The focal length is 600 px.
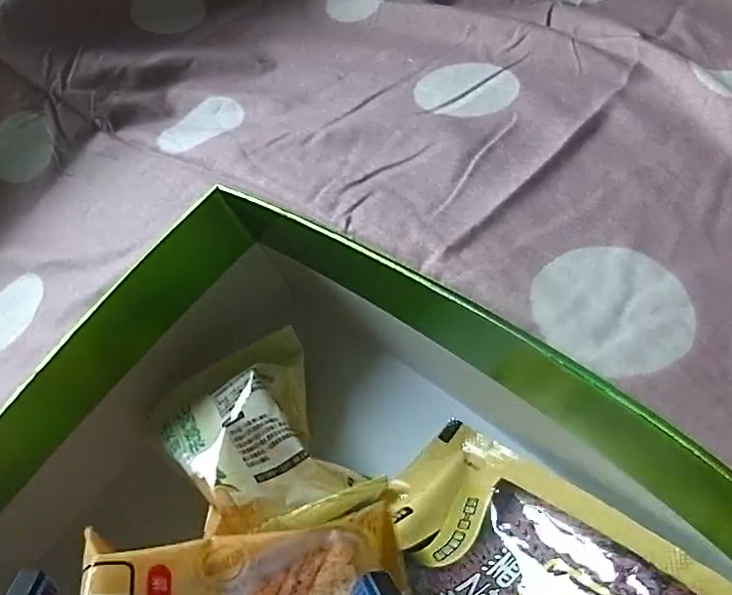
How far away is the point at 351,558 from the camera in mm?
120

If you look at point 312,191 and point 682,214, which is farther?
point 312,191

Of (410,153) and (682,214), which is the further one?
(410,153)

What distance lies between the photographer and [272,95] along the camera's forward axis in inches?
16.62

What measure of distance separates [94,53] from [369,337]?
1.335ft

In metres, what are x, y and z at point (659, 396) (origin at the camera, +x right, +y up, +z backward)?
(0.108, -0.029, -0.199)

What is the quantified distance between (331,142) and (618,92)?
0.177m

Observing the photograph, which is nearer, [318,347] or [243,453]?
[243,453]

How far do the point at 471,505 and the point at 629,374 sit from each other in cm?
8.2

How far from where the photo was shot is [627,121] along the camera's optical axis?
0.302 meters

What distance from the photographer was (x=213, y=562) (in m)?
0.120

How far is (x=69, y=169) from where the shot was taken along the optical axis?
0.459 m

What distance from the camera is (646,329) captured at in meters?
0.218

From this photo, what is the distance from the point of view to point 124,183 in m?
0.412

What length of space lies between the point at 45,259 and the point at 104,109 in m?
0.152

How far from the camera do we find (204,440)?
204 mm

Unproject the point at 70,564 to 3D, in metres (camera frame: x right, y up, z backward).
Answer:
(-0.130, -0.118, -0.225)

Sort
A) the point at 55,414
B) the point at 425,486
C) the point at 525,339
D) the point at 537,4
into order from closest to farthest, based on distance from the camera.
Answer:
the point at 525,339 < the point at 425,486 < the point at 55,414 < the point at 537,4

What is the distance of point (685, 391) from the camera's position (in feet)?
0.645

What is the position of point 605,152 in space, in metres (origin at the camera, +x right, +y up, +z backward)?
(0.127, 0.078, -0.290)

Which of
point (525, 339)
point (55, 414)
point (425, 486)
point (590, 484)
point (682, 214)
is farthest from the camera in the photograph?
point (682, 214)

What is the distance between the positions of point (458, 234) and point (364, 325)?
0.072 m

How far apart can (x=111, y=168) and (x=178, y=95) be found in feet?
0.276
